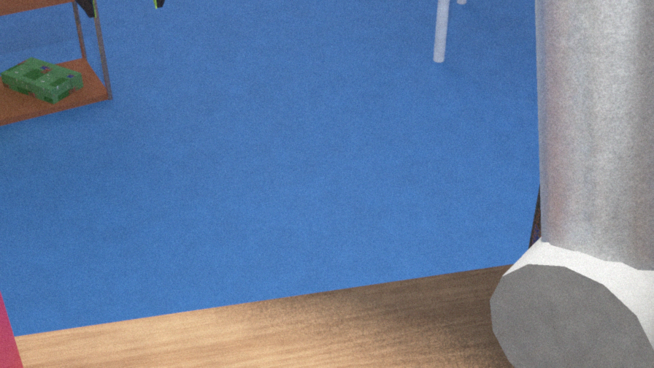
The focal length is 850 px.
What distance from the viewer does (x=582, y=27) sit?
0.900ft

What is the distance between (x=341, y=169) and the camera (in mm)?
1770

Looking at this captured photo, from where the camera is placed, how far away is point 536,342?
0.34 m

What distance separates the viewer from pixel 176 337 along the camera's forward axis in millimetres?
530

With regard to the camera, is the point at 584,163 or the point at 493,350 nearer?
the point at 584,163

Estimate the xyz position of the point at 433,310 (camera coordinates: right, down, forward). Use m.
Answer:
(0.069, 0.082, 0.549)

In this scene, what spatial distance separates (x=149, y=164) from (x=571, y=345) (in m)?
1.53

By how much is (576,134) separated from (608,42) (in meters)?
0.04

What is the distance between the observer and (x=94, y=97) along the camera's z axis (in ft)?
6.52

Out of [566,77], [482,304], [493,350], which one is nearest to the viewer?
[566,77]

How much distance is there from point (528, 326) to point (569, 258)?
0.124ft

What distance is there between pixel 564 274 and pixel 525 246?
4.219ft

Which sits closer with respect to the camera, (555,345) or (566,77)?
(566,77)

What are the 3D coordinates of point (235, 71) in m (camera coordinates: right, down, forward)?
(-0.230, -0.281, 2.121)

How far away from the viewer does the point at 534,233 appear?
18.86 inches

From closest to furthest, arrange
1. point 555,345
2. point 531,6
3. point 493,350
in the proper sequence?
point 555,345
point 493,350
point 531,6

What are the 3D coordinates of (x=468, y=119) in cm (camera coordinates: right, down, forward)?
(32.4, -14.8, 193.3)

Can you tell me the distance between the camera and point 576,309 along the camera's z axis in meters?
0.32

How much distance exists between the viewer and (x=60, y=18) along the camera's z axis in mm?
2380

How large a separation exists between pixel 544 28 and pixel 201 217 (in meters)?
1.39

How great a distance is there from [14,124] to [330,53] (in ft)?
2.61

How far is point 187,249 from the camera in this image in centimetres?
155.8
